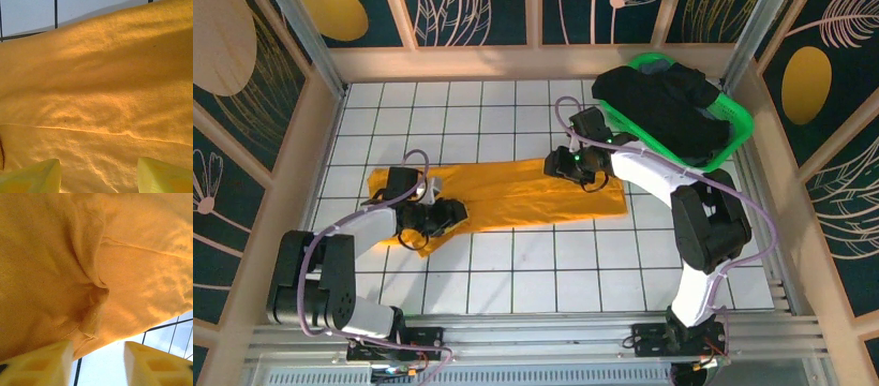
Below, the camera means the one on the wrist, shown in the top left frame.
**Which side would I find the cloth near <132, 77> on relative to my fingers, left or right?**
Right

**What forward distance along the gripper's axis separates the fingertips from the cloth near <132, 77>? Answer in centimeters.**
8.1 centimeters

